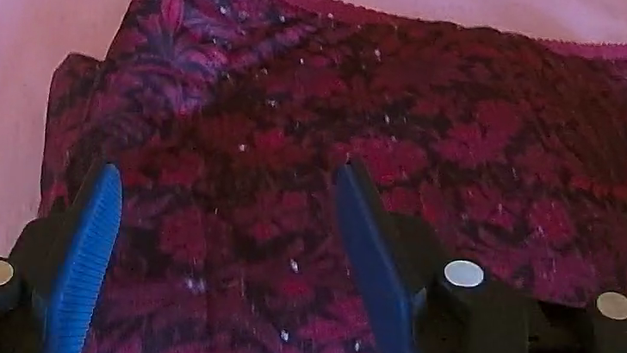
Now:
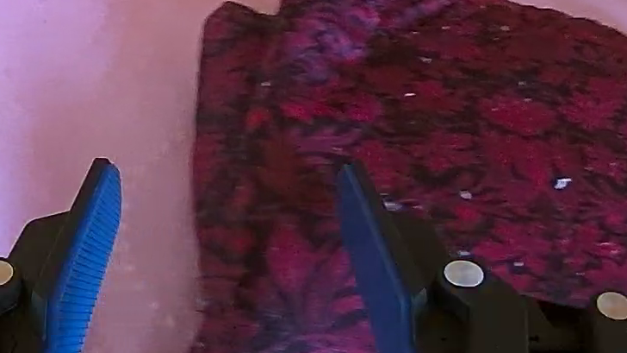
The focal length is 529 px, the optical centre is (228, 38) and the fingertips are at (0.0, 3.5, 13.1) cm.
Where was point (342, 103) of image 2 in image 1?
[157, 167]
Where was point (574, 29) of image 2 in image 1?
[464, 44]
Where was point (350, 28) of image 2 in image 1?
[182, 76]
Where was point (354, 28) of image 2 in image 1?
[188, 74]
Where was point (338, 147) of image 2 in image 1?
[141, 219]
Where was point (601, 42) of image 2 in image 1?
[498, 55]
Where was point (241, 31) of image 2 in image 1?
[79, 86]
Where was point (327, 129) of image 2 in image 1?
[134, 199]
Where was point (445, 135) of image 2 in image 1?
[279, 195]
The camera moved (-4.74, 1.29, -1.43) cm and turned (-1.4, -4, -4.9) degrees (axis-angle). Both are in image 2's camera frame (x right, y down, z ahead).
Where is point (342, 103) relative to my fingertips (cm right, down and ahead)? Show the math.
In image 1: (157, 167)
Lens distortion: small
Corrected for the turn = (157, 167) rotated by (1.4, 4, 4.9) degrees = (185, 148)
Shift in x = 185 − 342 = -157 px
Pixels from centre = 185 − 228 = -43 px
Depth = (focal length × move right − pixels from centre × move ahead) ÷ shift = (529 × (-4.74) − (-43) × (-1.43)) ÷ (-157) = (-2507.46 − 61.49) ÷ (-157) = -2568.95 ÷ (-157) = 16.4 cm
Right of the camera = (x − centre x) × depth ÷ focal length = (342 − 228) × 16.4 ÷ 529 = 3.5 cm
Down from the camera = (y − centre y) × depth ÷ focal length = (103 − 38) × 16.4 ÷ 529 = 2.0 cm
Offset = (right, down, depth) − fingertips = (3.5, 2.0, 16.4) − (0.0, 3.5, 13.1) = (3.5, -1.5, 3.3) cm
Between the fingers? no
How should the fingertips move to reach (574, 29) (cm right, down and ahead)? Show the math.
In image 1: (464, 44)
Lens distortion: too large to triangulate
Depth ≈ 19.6 cm
Right of the camera ≈ 15.1 cm
Down from the camera ≈ -0.4 cm
Offset = (right, down, depth) − fingertips = (15.1, -0.4, 19.6) − (0.0, 3.5, 13.1) = (15.1, -3.9, 6.5) cm
Between the fingers? no
